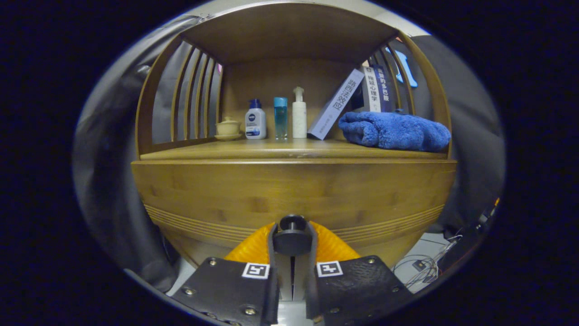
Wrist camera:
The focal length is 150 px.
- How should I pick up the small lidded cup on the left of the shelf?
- Gently, keeping it level and the lid on.
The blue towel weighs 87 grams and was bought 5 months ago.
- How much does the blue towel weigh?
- The blue towel weighs 87 grams.
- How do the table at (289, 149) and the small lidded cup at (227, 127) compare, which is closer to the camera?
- the table
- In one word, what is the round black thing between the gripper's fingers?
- Knob
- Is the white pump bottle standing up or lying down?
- The white pump bottle is standing upright.
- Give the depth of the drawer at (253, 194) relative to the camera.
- 15.2 cm
